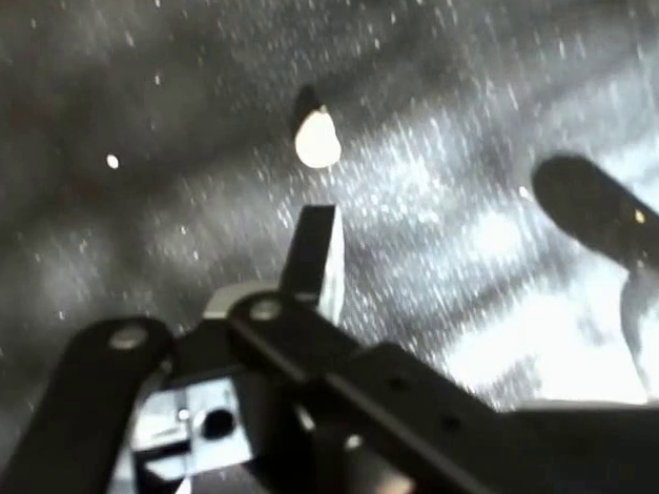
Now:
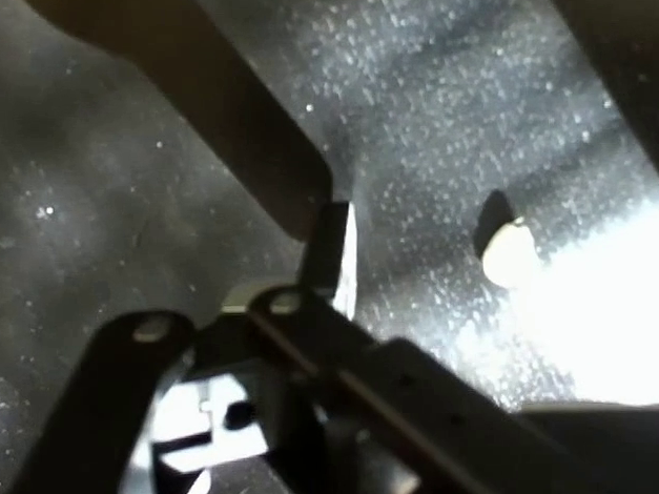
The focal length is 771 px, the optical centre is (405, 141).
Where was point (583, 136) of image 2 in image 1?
[375, 44]
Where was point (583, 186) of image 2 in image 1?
[375, 86]
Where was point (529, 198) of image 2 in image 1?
[333, 93]
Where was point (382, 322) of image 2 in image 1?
[215, 191]
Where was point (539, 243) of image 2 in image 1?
[341, 130]
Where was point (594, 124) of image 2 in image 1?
[383, 35]
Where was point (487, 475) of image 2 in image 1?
on the gripper
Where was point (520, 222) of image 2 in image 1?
[324, 110]
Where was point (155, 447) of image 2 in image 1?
on the gripper
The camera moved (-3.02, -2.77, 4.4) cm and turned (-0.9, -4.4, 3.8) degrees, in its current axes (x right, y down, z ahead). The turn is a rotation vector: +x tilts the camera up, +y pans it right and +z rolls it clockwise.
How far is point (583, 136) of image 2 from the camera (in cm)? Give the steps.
Match in image 1: (375, 44)
Lens distortion: small
Corrected for the turn = (375, 44) rotated by (0.9, 4.4, -3.8) degrees = (427, 32)
Shift in x = 427 - 583 = -156 px
Pixels from centre = 427 - 405 = 22 px
Depth = (focal length * move right - pixels from centre * move ahead) / shift = (771 * (-3.02) - 22 * 4.4) / (-156) = (-2328.42 - 96.8) / (-156) = -2425.22 / (-156) = 15.5 cm
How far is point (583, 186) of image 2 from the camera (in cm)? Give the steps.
Match in image 1: (375, 86)
Lens distortion: small
Corrected for the turn = (375, 86) rotated by (0.9, 4.4, -3.8) degrees = (430, 74)
Shift in x = 430 - 583 = -153 px
Pixels from centre = 430 - 405 = 25 px
Depth = (focal length * move right - pixels from centre * move ahead) / shift = (771 * (-3.02) - 25 * 4.4) / (-153) = (-2328.42 - 110) / (-153) = -2438.42 / (-153) = 15.9 cm
